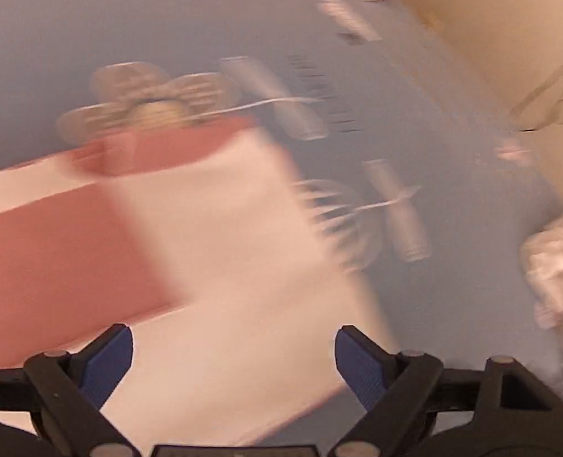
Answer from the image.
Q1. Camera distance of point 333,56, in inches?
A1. 22.8 in

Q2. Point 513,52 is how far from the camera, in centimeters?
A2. 118.4 cm

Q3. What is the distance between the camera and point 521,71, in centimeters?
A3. 118.1 cm

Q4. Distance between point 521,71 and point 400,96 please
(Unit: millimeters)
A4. 933 mm

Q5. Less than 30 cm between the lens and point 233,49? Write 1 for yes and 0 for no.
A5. 0

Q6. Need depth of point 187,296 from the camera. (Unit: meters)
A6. 0.272 m

